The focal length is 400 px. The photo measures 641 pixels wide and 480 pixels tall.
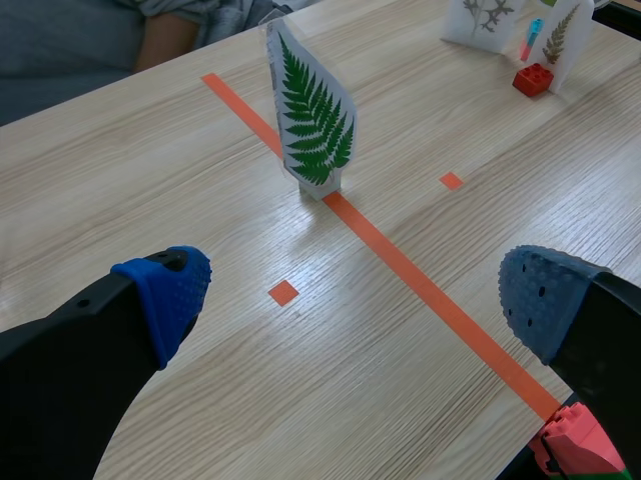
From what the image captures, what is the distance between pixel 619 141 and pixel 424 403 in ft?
1.30

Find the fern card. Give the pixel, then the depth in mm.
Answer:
(312,120), 342 mm

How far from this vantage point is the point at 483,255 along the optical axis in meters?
0.37

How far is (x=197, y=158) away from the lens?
442 millimetres

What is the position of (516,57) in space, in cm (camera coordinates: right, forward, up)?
(27.1, 54.8, 26.9)

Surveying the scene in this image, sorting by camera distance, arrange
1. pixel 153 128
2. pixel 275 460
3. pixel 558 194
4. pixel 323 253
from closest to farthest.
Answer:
pixel 275 460
pixel 323 253
pixel 558 194
pixel 153 128

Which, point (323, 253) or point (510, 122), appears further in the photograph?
point (510, 122)

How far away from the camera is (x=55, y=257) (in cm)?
37.2

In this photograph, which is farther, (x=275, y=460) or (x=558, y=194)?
(x=558, y=194)

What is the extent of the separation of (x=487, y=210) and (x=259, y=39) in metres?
0.41

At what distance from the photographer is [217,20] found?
27.22 inches

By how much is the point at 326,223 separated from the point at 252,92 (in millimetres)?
230

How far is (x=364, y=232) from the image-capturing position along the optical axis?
15.22 inches

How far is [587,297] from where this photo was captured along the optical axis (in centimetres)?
8.1

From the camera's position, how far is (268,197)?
0.41 meters

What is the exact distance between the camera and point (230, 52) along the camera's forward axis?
1.818 feet

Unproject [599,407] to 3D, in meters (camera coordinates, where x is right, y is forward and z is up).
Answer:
(0.058, 0.082, -0.034)

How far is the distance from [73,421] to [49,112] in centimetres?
54.7
